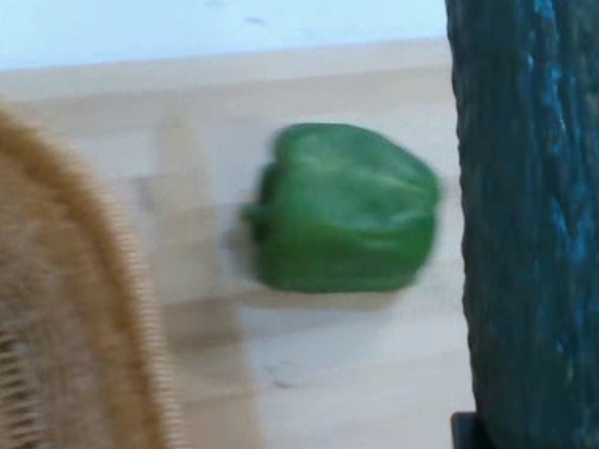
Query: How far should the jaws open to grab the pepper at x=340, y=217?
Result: 88 mm
